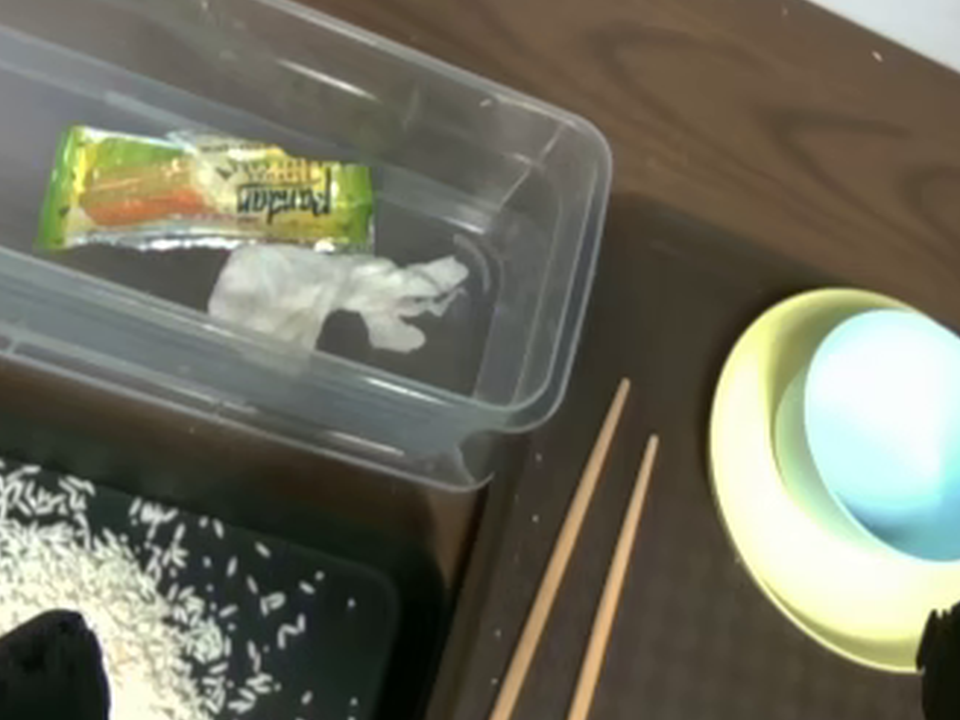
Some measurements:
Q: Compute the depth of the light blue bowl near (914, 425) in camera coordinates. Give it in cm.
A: 47.7
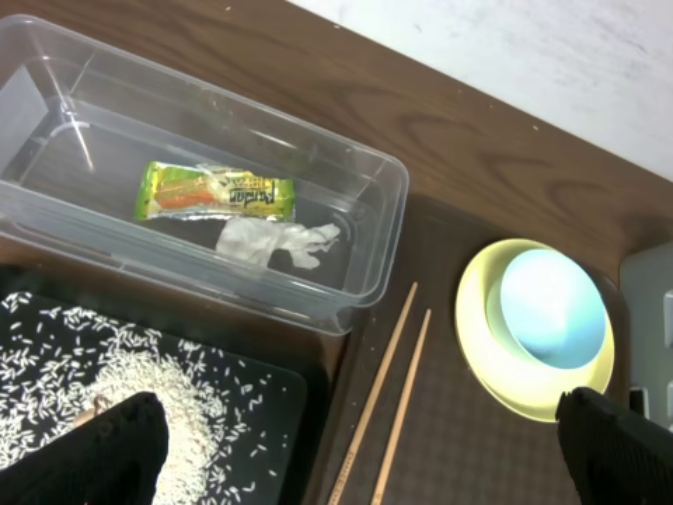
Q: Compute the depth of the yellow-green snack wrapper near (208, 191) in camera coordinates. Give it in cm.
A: 40.8
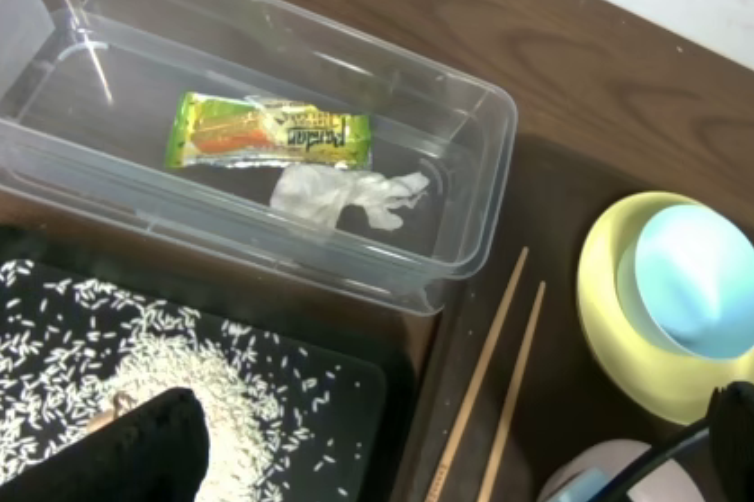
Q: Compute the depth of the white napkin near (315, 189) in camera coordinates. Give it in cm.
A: 39.0
